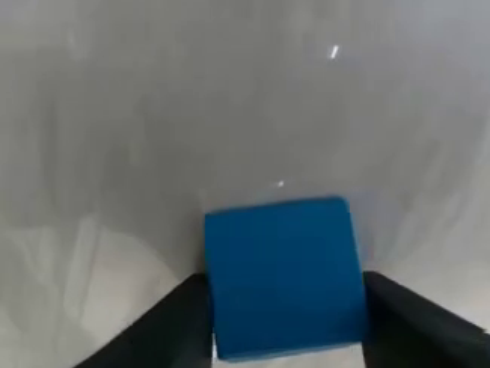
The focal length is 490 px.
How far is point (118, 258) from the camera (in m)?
0.103
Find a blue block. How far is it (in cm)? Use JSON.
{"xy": [281, 246], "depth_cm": 9.5}
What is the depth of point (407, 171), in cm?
10.0
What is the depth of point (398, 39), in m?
0.089
